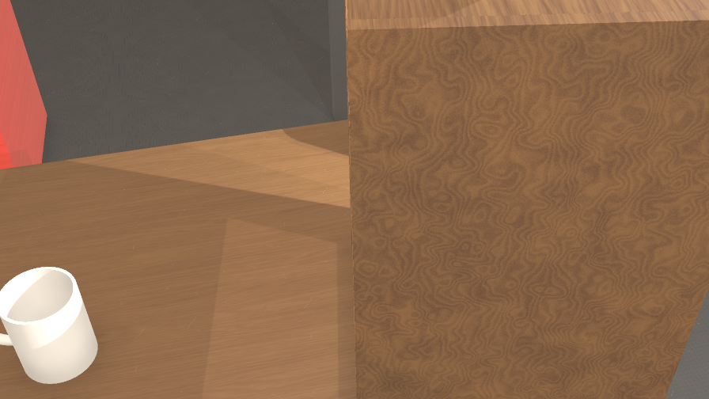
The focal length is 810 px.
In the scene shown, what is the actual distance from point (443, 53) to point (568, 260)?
13.8 cm

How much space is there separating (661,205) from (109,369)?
547 millimetres

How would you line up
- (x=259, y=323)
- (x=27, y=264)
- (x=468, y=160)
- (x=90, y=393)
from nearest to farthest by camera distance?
(x=468, y=160) → (x=90, y=393) → (x=259, y=323) → (x=27, y=264)

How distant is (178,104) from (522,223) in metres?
2.048

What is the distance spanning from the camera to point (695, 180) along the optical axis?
1.219ft

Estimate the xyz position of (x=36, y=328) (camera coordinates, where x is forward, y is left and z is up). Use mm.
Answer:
(691, 272, -110)

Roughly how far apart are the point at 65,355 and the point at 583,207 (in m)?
0.519

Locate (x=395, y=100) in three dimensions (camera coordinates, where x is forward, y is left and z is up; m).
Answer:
(0.339, -0.017, 0.041)

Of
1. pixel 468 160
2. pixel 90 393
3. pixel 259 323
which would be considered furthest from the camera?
pixel 259 323

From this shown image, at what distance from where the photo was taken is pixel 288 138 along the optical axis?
3.336 ft

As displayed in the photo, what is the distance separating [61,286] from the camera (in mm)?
749

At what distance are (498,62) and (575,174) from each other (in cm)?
7.3

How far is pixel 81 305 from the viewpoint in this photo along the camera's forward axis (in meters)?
0.728

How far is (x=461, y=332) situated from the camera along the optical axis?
1.438 feet

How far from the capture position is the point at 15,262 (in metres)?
0.859

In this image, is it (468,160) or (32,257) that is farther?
(32,257)

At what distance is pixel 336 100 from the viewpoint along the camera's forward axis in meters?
2.199

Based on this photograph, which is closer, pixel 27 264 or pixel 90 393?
pixel 90 393

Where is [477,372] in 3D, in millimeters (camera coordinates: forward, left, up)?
(462, -70, -99)

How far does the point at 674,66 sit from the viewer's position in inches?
13.04

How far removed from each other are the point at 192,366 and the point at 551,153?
49.2 cm

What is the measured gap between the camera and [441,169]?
36.4 cm

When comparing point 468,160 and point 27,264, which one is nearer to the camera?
point 468,160
